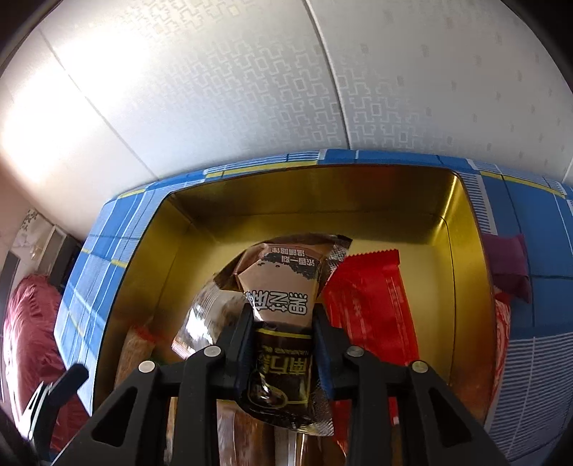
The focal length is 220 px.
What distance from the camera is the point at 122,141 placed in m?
0.310

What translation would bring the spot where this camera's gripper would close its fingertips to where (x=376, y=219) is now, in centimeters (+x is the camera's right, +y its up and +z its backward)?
(7.7, 6.1, -3.9)

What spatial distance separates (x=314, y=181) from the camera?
16.1cm

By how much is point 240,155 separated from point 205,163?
75 mm

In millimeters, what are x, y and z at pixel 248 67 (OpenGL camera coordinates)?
(-38, 203, -181)

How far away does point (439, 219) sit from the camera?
0.468 ft

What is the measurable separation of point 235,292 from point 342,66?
0.230 metres

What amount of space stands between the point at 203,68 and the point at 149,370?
29.2 cm

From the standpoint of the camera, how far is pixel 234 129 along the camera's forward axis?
0.880ft

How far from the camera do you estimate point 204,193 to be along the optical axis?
20.2 cm

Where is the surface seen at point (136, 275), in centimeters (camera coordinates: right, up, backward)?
(-14.7, -2.7, -18.6)

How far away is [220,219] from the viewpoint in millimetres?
232

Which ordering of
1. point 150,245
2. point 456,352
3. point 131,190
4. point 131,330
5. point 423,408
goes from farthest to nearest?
1. point 131,190
2. point 150,245
3. point 131,330
4. point 456,352
5. point 423,408

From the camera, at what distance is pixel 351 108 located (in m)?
0.202

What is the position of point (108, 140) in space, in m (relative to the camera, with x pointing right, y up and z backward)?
(-0.364, 0.227, -0.308)

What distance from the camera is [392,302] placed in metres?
0.120

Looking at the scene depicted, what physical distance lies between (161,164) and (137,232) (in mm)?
149

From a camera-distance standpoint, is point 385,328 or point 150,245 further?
point 150,245

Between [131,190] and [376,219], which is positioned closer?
[376,219]

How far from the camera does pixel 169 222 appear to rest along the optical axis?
22.1cm

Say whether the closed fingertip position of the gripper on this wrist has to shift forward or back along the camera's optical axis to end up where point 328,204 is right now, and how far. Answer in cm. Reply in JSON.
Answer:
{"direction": "forward", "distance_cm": 4.9}

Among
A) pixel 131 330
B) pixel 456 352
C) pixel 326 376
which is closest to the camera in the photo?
pixel 326 376

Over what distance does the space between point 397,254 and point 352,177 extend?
0.204 ft

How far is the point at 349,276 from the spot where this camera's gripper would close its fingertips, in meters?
0.048

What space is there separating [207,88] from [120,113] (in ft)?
0.629

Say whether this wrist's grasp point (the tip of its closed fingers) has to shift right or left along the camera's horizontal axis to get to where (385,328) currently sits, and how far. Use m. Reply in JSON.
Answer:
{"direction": "right", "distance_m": 0.060}
